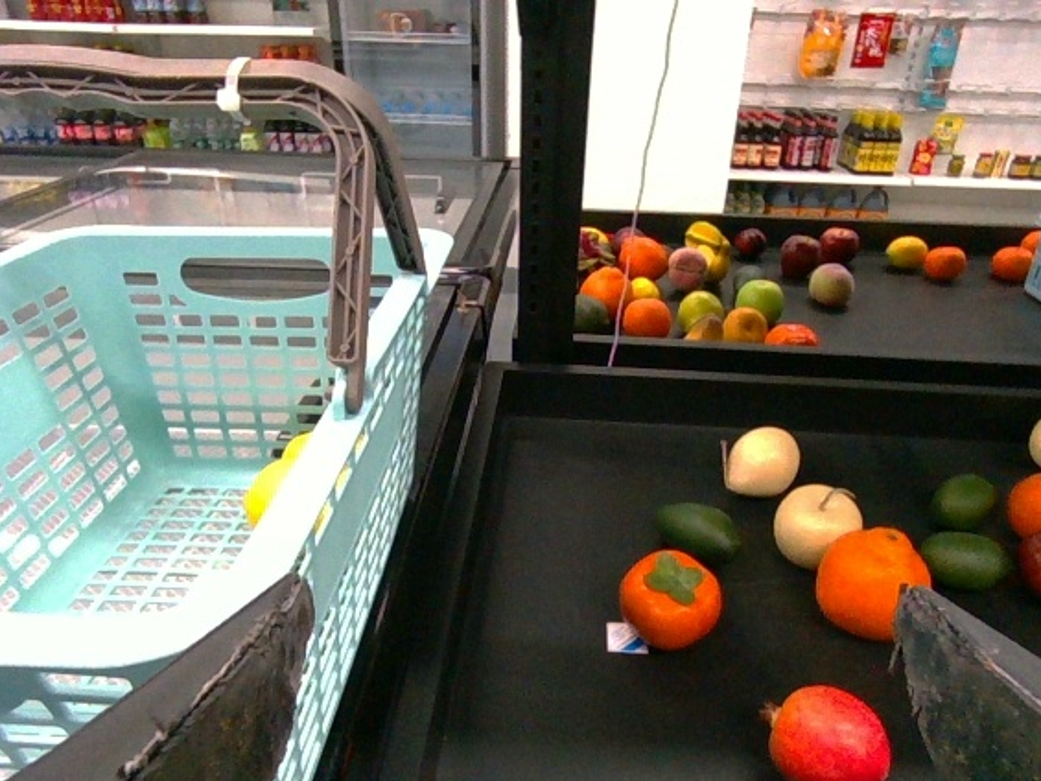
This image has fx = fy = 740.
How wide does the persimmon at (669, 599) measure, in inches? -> 3.2 inches
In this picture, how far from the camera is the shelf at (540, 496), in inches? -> 32.7 inches
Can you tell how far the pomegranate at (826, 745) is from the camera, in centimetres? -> 48.9 centimetres
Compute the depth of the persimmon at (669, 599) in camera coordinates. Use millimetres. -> 616 millimetres
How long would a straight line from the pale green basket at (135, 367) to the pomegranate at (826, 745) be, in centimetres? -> 54.8 centimetres
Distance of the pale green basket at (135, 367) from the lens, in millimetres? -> 525 millimetres
